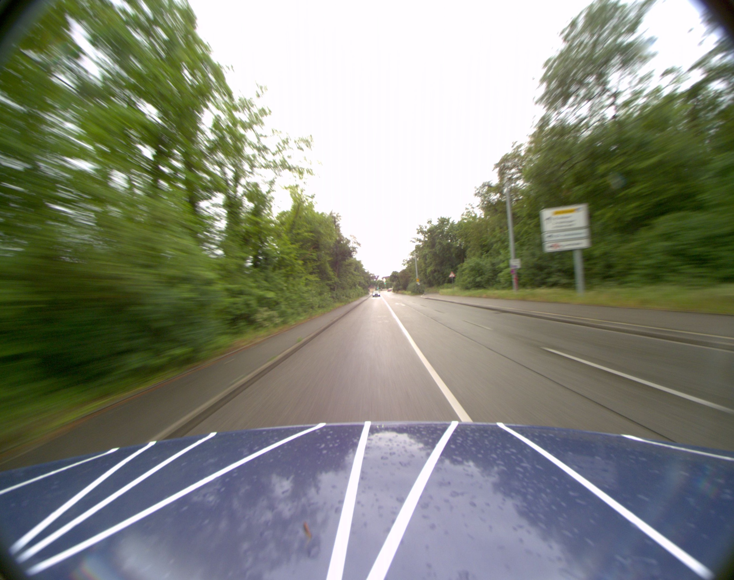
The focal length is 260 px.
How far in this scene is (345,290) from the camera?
38027 millimetres

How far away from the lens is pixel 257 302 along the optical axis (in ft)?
33.7

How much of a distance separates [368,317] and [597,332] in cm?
1083

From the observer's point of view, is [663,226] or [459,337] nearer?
[459,337]

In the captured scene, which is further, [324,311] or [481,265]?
[481,265]

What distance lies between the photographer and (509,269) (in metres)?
23.2

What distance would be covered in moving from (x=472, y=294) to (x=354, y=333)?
67.8ft

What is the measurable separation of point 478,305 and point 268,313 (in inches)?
556

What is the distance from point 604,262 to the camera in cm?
1402

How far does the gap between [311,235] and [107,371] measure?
16657mm

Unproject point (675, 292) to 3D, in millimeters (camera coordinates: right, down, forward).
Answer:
(10866, -18, 9116)

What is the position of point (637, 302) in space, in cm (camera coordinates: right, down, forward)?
(1030, 36, 987)

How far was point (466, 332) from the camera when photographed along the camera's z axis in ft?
30.2

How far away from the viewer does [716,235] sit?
29.2 feet

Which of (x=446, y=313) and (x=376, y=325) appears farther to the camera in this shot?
(x=446, y=313)

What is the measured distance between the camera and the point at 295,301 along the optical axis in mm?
13652

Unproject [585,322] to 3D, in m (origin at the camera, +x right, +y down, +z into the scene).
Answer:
(7.59, 1.03, 9.01)

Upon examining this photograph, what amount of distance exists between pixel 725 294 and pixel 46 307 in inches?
630

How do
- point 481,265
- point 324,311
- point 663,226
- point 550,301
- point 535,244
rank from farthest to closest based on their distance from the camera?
point 481,265
point 535,244
point 324,311
point 550,301
point 663,226

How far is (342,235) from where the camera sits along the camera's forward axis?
112ft

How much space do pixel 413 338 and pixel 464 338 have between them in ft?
5.36

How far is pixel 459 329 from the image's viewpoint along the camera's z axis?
992cm

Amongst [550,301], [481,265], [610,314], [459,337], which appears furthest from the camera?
[481,265]
